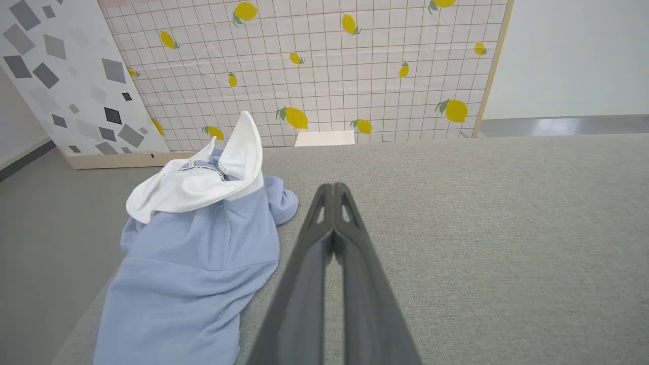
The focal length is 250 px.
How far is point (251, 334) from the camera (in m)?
0.207
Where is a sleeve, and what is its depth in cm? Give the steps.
Position in the image: (282, 199)
Edge pixels: (277, 177), (287, 221)
Size in the image = sqrt((287 - 277)^2 + (221 - 177)^2) = 45 px
Actual size ≈ 5.6 cm
Depth = focal length * actual size / size in the image = 250 * 5.6 / 45 = 31.1 cm
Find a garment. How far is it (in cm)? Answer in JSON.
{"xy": [199, 262], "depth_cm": 22.3}
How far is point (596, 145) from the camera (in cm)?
38.7
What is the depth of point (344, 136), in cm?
95.1
